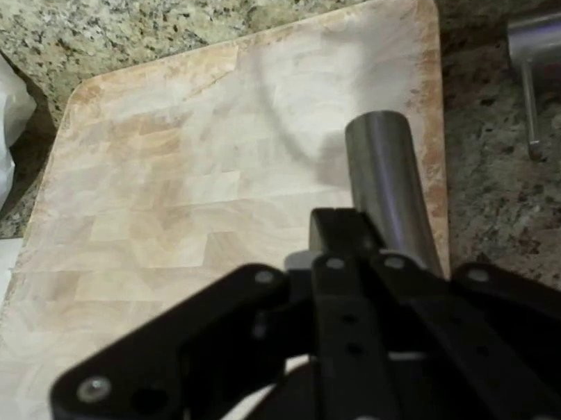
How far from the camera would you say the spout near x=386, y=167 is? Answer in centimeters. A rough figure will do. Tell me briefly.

Maybe 17 cm.

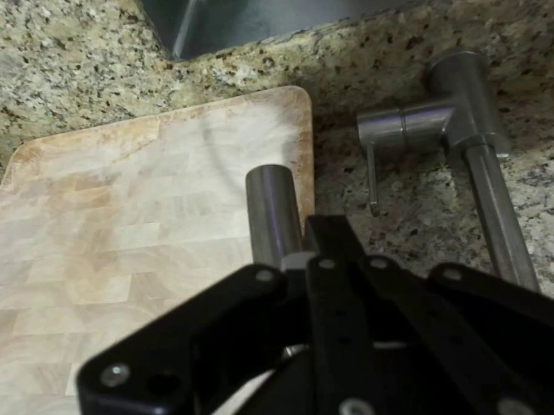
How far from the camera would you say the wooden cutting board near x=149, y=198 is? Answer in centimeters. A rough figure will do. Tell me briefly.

Maybe 43 cm.

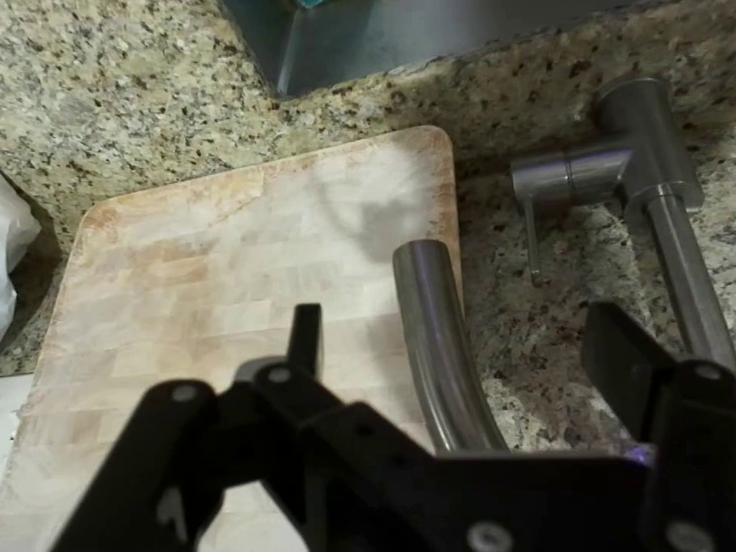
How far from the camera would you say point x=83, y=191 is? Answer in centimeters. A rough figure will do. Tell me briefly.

Maybe 56 cm.

